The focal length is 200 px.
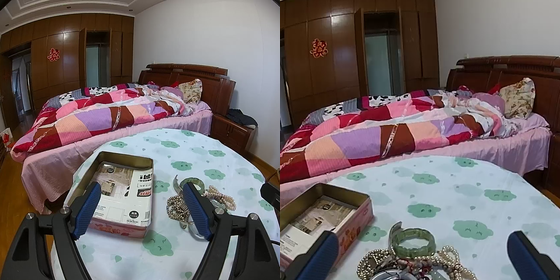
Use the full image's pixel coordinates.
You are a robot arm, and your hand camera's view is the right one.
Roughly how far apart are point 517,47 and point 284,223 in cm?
232.5

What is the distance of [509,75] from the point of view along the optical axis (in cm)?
179.7

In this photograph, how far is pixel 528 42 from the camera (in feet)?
5.498

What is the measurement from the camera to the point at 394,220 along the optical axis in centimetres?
35.4

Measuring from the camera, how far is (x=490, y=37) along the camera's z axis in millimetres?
2185

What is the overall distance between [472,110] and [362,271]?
1.328 m

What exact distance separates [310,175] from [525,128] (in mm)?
1402

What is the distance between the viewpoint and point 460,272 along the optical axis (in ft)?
0.749

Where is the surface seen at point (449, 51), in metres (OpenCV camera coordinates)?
(0.483, -1.519, 3.173)

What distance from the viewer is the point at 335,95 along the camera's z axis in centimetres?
308.7

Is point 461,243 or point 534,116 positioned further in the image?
point 534,116

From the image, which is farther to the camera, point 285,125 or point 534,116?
point 285,125

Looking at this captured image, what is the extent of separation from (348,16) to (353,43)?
0.519 meters

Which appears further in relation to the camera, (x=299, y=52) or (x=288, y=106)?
(x=288, y=106)

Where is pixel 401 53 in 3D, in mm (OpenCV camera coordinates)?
(-294, -1450, 3131)

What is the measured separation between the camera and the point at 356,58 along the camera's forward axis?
119.98 inches

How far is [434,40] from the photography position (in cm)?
341.0

